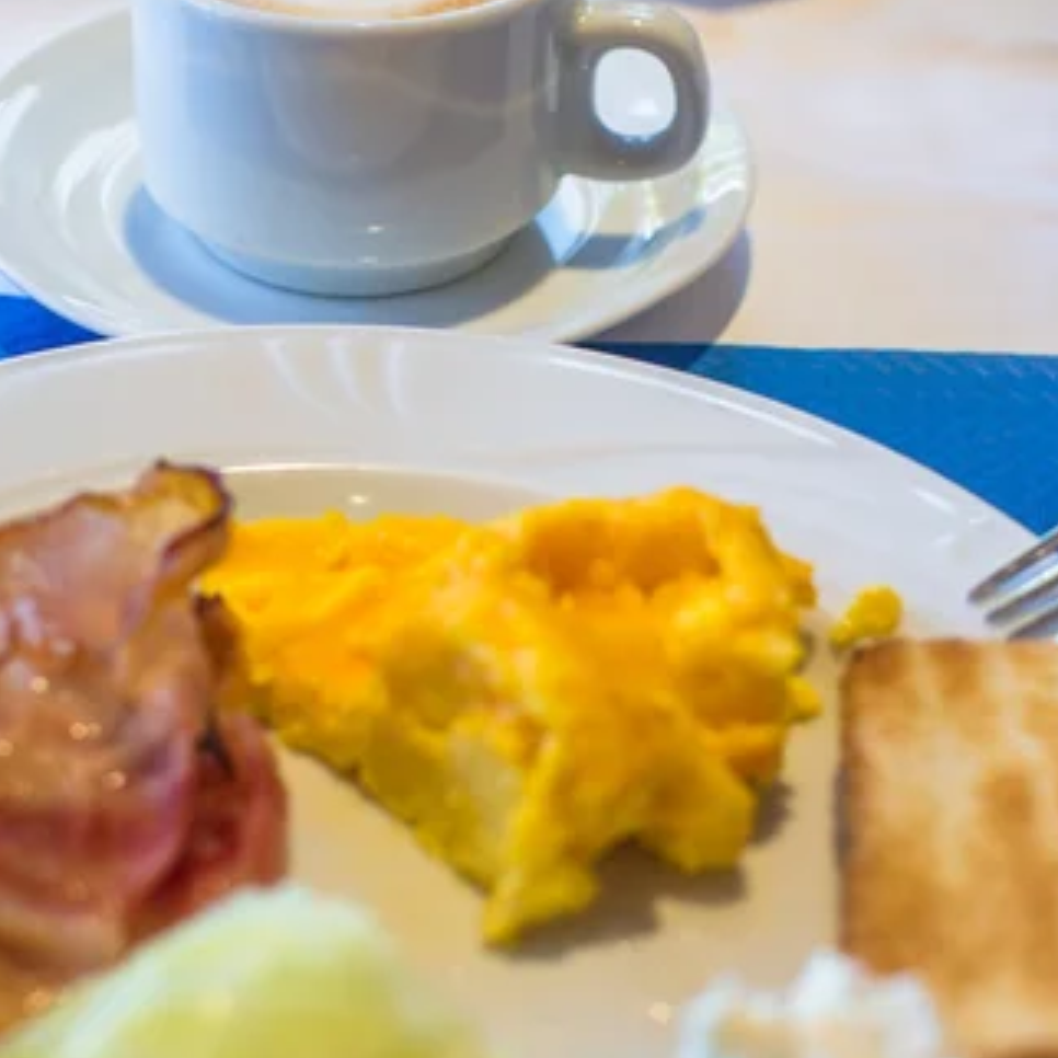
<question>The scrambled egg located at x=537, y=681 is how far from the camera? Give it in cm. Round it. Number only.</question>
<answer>52</answer>
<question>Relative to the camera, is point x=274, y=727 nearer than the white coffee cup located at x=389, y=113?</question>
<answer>yes</answer>
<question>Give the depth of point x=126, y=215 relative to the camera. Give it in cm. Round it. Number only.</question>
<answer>67</answer>
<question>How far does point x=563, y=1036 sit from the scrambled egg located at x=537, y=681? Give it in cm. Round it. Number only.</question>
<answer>5</answer>
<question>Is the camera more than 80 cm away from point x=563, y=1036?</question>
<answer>no</answer>
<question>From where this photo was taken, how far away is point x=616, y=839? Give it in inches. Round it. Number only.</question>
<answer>21</answer>
